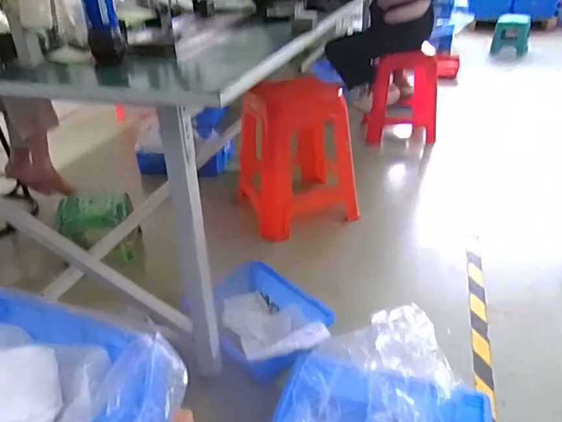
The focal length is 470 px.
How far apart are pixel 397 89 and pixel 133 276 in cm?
188.4

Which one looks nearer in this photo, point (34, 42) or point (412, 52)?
point (34, 42)

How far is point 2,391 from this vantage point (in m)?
0.681

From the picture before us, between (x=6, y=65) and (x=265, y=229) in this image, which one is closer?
(x=6, y=65)

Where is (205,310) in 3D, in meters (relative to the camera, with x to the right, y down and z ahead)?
(-0.169, 0.221, 1.060)

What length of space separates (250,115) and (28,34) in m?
0.972

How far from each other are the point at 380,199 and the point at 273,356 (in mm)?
1634

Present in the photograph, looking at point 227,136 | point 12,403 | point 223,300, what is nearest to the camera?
point 12,403

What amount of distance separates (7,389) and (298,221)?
1.238m

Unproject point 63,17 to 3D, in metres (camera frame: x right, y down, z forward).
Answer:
(-0.499, -0.442, 1.086)

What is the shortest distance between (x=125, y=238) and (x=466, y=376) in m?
1.101

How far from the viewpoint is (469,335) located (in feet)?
4.236

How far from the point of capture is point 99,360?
745mm

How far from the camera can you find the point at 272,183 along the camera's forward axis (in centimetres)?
166.4

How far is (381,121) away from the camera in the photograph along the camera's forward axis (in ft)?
8.412

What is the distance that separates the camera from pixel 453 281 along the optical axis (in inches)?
59.08

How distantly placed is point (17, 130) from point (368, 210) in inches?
66.90

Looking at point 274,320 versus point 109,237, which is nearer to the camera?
point 274,320

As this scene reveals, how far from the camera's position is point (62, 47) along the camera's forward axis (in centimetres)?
99.8

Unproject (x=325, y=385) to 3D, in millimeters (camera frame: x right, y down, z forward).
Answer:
(92, 359, 976)

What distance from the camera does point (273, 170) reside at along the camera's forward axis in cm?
164.8

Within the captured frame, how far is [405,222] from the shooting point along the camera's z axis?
2561mm

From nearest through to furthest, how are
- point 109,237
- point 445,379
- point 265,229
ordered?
point 445,379, point 109,237, point 265,229
